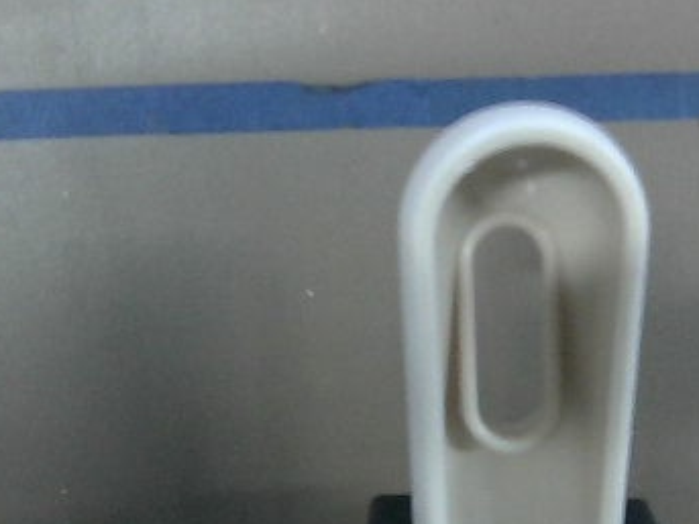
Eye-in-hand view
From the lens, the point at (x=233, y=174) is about 204 mm away.
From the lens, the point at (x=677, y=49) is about 198 mm away.
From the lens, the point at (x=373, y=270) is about 203 mm away.
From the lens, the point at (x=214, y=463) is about 206 mm away.
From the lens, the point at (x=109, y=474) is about 207 mm away.
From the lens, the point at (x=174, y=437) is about 206 mm away.
